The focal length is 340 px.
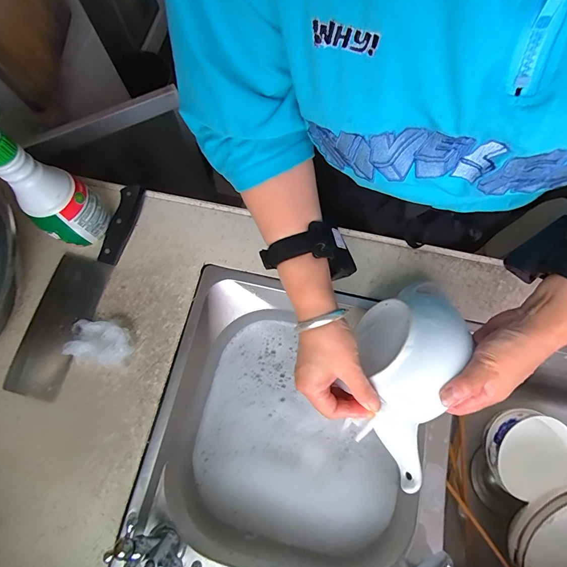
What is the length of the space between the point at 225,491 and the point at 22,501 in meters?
0.230

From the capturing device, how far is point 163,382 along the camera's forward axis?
414mm

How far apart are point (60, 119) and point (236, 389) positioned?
2.607ft

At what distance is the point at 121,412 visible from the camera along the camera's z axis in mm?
403

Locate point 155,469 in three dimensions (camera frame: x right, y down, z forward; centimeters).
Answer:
(-14.8, 21.5, 38.8)

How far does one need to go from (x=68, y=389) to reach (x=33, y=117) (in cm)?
60.9

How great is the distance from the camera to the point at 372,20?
0.175 m

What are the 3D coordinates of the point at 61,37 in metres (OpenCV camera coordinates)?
(-0.489, -0.539, 0.724)

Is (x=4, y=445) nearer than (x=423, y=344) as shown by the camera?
No

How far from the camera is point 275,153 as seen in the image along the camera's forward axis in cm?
30.4

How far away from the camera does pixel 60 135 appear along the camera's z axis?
1.914 feet

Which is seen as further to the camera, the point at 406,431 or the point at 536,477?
the point at 536,477

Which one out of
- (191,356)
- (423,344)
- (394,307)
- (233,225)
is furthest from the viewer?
(233,225)

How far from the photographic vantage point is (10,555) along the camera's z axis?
35.4 centimetres

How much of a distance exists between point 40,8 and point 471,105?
2.862 feet

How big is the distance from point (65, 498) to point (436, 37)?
527 millimetres

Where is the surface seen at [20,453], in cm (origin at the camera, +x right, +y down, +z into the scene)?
(-30.5, 19.7, 38.9)

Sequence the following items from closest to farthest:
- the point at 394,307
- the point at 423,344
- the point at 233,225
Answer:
the point at 423,344 → the point at 394,307 → the point at 233,225

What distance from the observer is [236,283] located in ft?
1.502

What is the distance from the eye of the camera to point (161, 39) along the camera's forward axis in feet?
5.617

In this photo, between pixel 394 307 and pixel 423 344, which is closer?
pixel 423 344

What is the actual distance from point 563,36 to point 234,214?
0.379 m

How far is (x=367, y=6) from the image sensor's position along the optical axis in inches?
6.72
